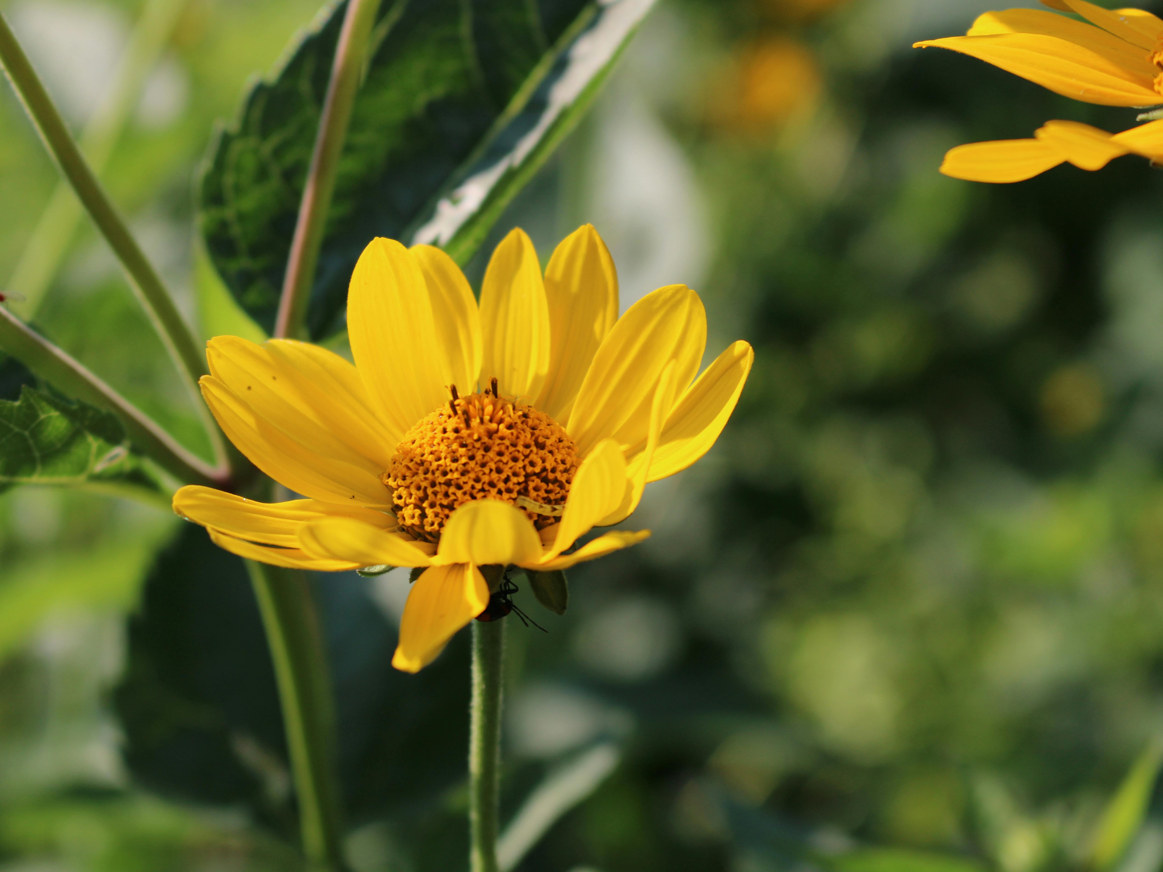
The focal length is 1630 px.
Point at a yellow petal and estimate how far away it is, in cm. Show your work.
Location: (1062, 66)
Endpoints: (916, 44), (1158, 96)
Apparent span = sqrt((1158 - 916)^2 + (96 - 44)^2) = 248 px
Actual span ≈ 2.4 cm
Depth = focal length * actual span / apparent span = 1630 * 2.4 / 248 = 15.8 cm
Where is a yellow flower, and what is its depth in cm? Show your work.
Location: (465, 424)
Endpoints: (172, 503), (750, 350)
Apparent span = sqrt((750 - 172)^2 + (503 - 350)^2) = 598 px
Actual span ≈ 6.0 cm
Depth = focal length * actual span / apparent span = 1630 * 6.0 / 598 = 16.4 cm
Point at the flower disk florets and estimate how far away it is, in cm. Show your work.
Location: (479, 463)
Endpoints: (383, 482), (574, 443)
Apparent span = sqrt((574 - 383)^2 + (482 - 443)^2) = 195 px
Actual span ≈ 2.0 cm
Depth = focal length * actual span / apparent span = 1630 * 2.0 / 195 = 16.7 cm
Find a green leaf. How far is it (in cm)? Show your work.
Location: (238, 709)
Endpoints: (128, 651), (461, 747)
Apparent span = sqrt((461 - 128)^2 + (747 - 651)^2) = 347 px
Actual span ≈ 4.6 cm
Depth = focal length * actual span / apparent span = 1630 * 4.6 / 347 = 21.6 cm
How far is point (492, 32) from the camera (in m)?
0.187
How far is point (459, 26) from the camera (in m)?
0.187
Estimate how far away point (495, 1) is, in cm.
18.6
